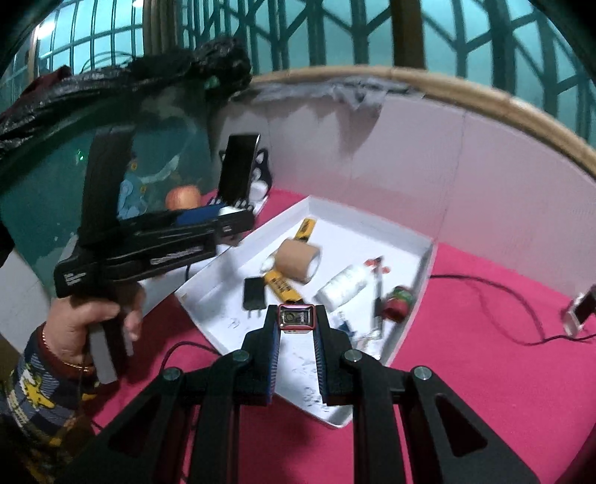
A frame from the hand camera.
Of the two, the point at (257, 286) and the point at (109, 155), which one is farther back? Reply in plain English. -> Probably the point at (257, 286).
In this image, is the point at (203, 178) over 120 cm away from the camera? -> No.
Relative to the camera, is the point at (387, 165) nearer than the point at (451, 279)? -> No.
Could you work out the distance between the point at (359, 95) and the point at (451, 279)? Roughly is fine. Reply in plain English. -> I get 34 cm.
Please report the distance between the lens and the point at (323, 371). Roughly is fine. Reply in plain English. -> The point at (323, 371) sits about 8 cm away.
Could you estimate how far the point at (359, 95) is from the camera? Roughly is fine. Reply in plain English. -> Around 31 cm.
